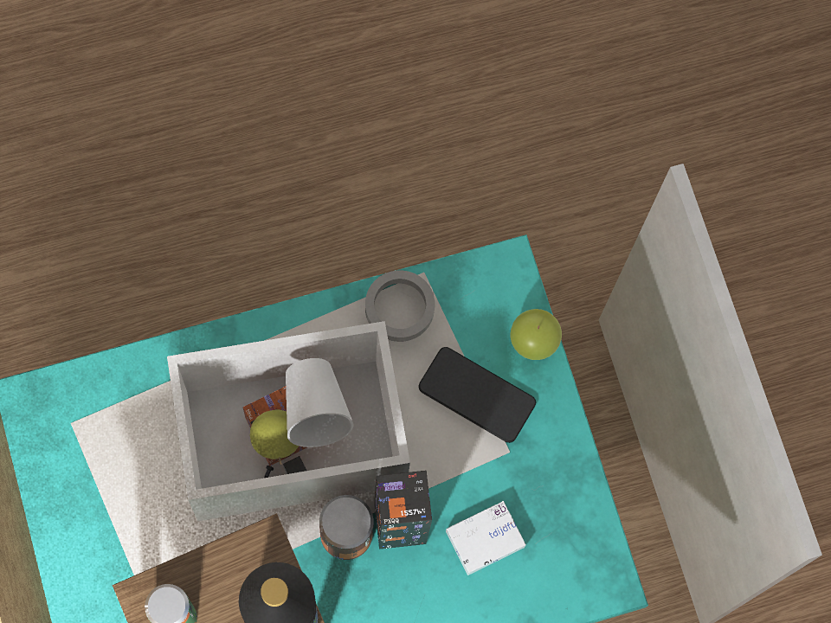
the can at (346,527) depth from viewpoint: 2.6 m
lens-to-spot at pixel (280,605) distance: 2.1 m
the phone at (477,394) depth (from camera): 2.7 m
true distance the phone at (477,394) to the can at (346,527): 0.3 m
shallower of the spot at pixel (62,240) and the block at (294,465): The block at (294,465)
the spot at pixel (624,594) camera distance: 2.7 m
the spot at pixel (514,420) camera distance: 2.7 m
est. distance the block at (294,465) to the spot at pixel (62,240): 1.1 m
